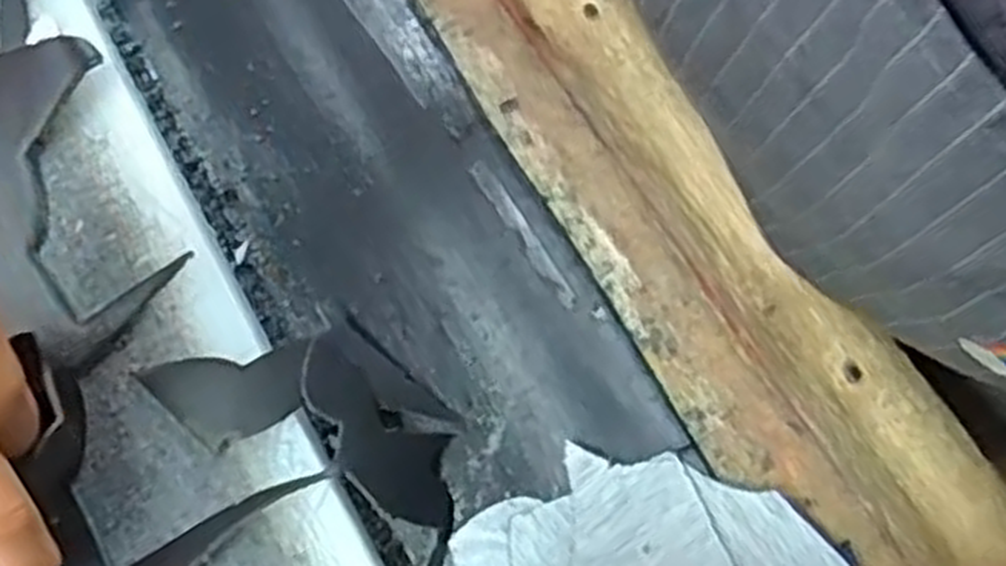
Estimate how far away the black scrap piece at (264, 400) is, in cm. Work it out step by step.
Edges: (136, 374), (449, 494)
Real size ≈ 15.1 cm
Size in pixels = sqrt((449 - 136)^2 + (494 - 374)^2) = 335 px
Focal length ≈ 980 px
Depth = focal length * real size / size in pixels = 980 * 15.1 / 335 = 44.2 cm
